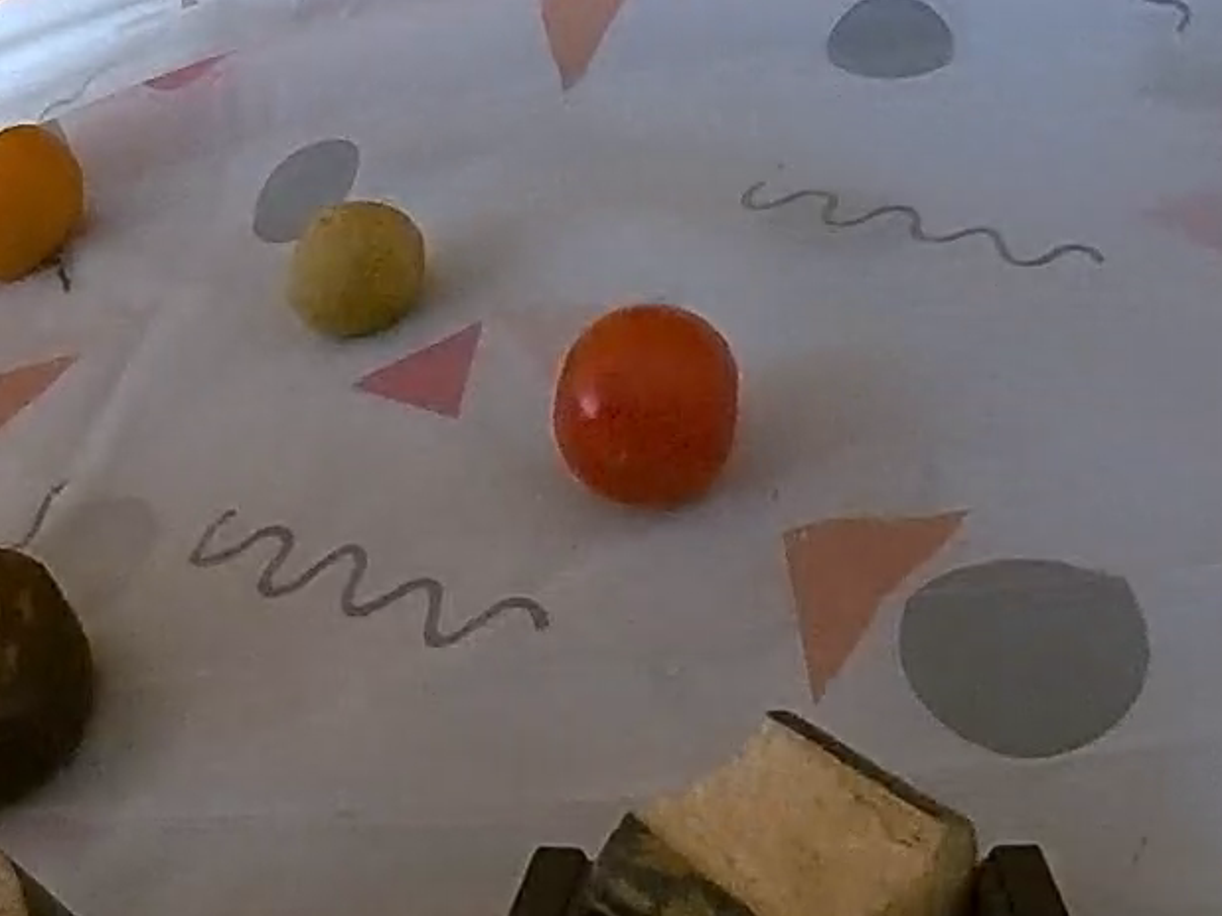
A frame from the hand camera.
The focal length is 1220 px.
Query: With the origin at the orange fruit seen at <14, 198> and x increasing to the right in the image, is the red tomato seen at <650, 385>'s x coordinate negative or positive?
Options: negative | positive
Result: positive
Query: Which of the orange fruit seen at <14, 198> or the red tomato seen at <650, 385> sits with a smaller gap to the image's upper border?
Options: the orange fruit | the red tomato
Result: the orange fruit
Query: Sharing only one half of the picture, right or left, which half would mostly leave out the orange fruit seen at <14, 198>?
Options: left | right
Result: right
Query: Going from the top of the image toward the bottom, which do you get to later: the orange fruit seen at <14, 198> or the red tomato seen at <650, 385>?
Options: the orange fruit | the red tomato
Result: the red tomato
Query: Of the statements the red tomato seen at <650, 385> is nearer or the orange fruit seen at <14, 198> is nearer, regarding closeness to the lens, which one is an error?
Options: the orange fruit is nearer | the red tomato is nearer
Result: the orange fruit is nearer
